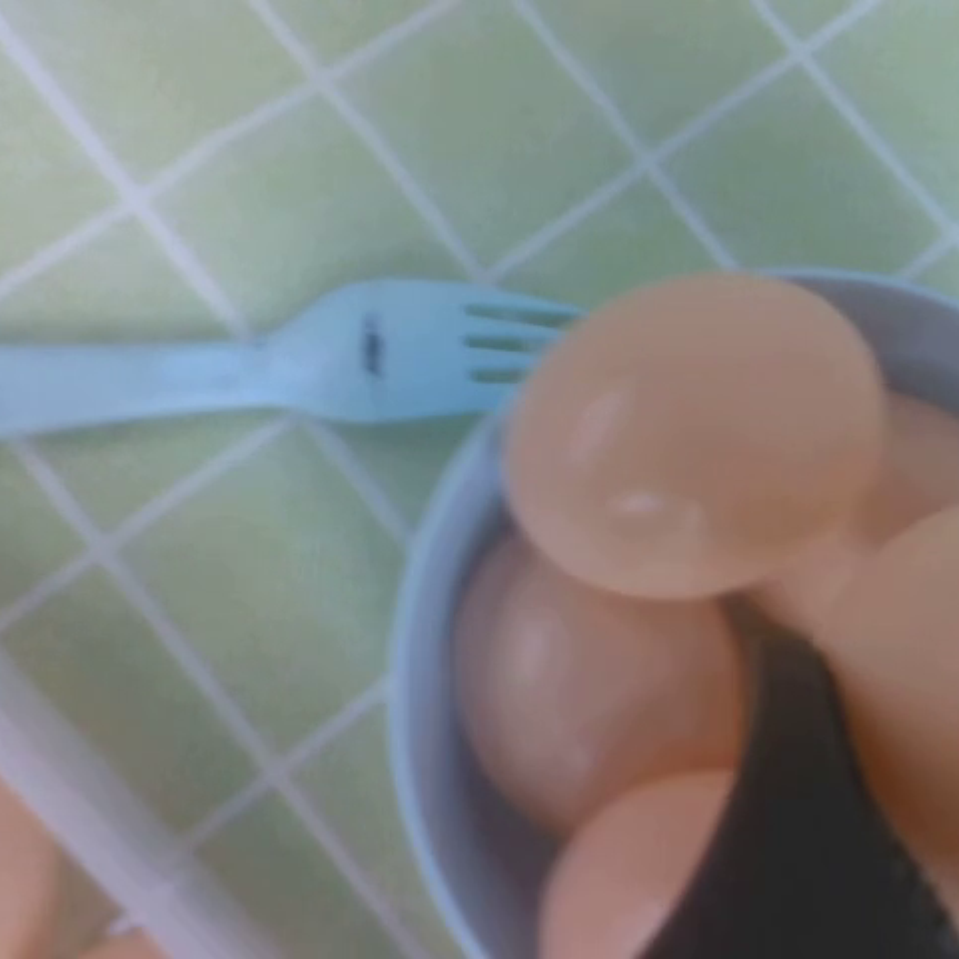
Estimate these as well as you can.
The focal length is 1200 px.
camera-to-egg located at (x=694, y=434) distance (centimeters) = 15.6
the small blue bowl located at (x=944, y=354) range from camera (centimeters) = 19.6
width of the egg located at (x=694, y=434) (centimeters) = 5.3
